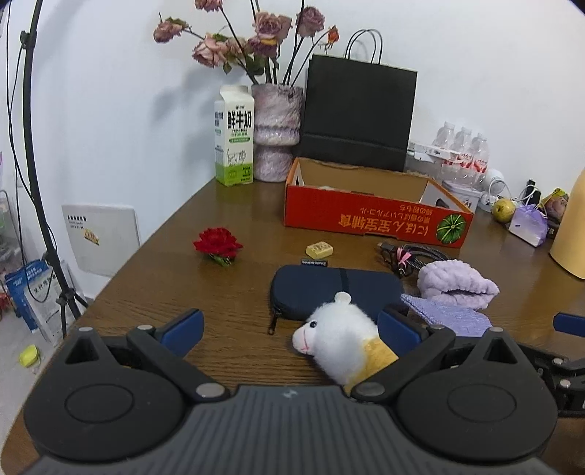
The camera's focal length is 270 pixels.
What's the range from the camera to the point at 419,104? 622 mm.
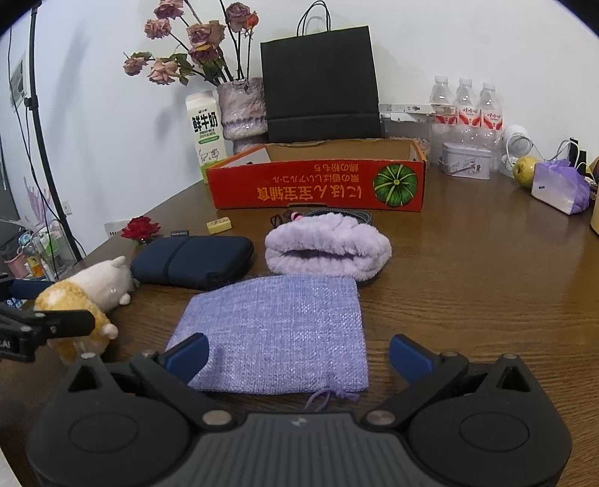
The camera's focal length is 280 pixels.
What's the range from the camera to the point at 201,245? 260 mm.
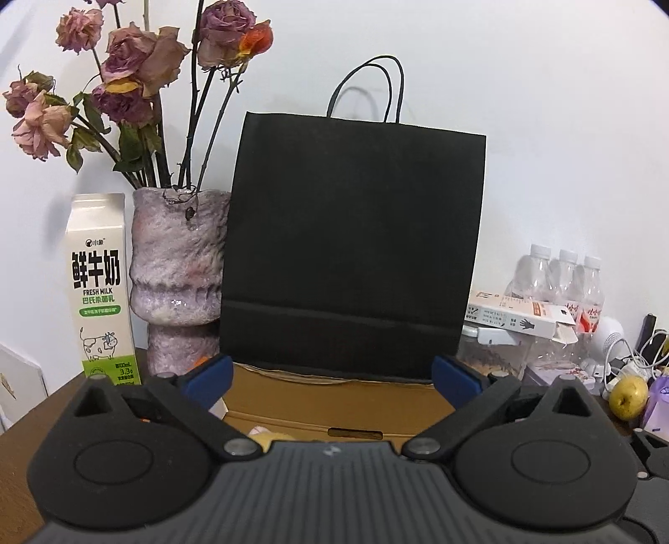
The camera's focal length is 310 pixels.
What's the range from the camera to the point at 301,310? 308 mm.
